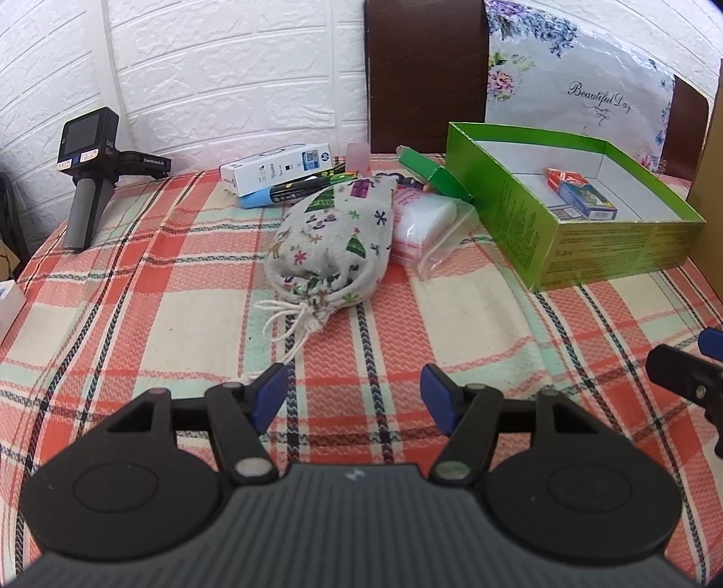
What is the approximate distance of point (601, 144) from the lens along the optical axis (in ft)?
1.184

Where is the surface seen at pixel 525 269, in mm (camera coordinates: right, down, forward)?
(138, -18, 245)

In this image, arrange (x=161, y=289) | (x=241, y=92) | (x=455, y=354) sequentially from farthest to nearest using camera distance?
(x=241, y=92) → (x=161, y=289) → (x=455, y=354)

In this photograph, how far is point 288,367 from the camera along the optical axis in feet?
0.671

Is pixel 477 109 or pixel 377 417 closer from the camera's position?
pixel 377 417

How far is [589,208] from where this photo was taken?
30.7 centimetres

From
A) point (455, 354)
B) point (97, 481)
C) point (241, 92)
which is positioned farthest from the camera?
point (241, 92)

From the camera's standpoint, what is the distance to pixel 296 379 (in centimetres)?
19.8

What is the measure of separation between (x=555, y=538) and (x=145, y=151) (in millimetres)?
587

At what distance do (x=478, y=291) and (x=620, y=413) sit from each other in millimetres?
141

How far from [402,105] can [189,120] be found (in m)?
0.309

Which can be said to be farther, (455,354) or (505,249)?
(505,249)

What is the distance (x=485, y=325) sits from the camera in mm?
221

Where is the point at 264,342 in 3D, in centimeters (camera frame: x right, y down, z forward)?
(-5.9, 3.3, 21.8)

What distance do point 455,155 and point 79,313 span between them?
1.374 ft

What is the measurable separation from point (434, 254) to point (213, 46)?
0.401 metres

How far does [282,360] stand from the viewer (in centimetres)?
19.6

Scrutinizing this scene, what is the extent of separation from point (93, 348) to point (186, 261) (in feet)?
0.382

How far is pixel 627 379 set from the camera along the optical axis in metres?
0.176

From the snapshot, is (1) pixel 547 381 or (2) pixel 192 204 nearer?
(1) pixel 547 381

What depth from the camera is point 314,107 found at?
0.424 metres

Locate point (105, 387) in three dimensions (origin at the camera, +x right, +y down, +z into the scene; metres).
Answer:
(-0.174, 0.067, 0.184)

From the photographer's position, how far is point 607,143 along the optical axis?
35.7 cm
